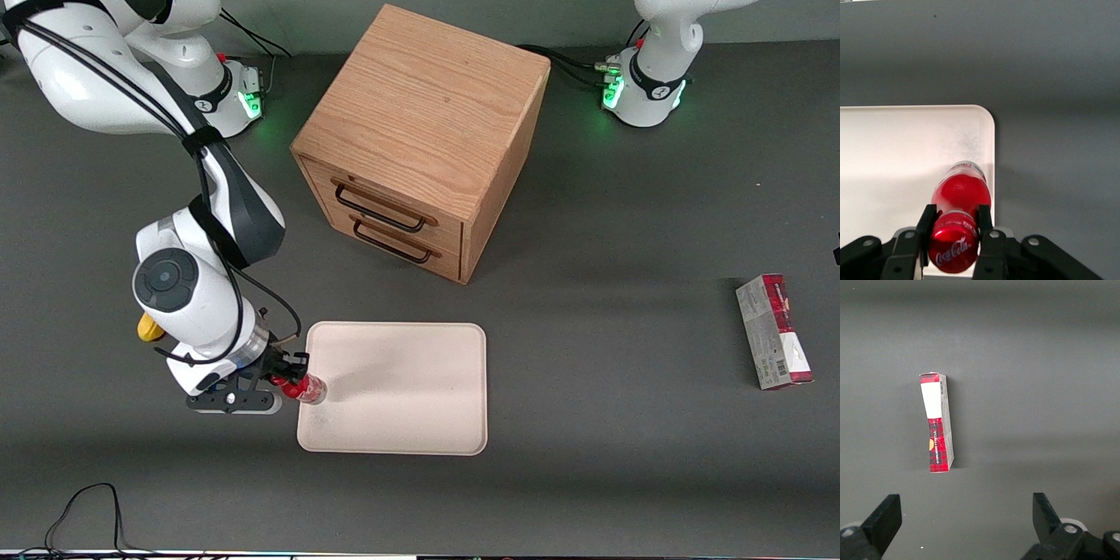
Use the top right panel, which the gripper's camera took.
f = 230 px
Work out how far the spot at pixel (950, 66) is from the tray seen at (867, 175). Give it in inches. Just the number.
8.8

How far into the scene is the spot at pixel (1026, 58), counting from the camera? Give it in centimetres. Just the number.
35.9

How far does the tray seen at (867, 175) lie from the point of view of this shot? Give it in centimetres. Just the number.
35.9

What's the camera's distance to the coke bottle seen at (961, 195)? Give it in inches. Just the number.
6.1

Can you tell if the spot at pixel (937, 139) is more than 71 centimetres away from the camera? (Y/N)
N

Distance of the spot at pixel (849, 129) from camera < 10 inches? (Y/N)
N

